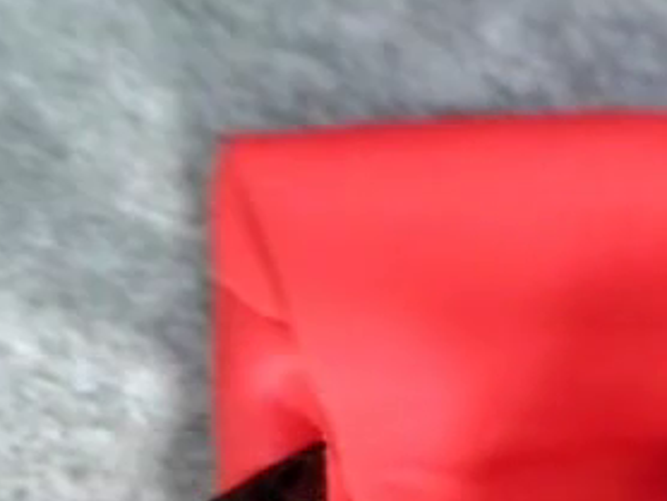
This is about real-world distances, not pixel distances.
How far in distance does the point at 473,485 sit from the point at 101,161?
0.170 ft

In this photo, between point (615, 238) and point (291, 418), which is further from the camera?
point (291, 418)

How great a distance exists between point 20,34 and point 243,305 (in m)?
0.033

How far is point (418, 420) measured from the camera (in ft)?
0.362

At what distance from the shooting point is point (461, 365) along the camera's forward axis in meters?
0.105

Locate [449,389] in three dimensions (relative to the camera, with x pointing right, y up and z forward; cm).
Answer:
(1.2, -1.4, 10.7)

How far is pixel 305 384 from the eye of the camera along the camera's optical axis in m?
0.110

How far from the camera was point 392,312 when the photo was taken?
101 millimetres

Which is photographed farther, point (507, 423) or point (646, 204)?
point (507, 423)

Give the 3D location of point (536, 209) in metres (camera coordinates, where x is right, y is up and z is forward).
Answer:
(0.017, 0.003, 0.091)

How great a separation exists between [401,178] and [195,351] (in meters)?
0.041

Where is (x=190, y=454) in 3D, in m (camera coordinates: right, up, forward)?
(-0.018, -0.025, 0.132)

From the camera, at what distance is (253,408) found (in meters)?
0.115

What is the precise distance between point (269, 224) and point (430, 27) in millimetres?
23

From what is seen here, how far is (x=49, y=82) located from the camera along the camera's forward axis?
0.343 feet

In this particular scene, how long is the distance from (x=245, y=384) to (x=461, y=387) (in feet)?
0.076

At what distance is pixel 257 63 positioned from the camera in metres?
0.103

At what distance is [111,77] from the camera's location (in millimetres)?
104

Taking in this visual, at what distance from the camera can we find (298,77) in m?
0.103

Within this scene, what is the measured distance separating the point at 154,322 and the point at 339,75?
36mm
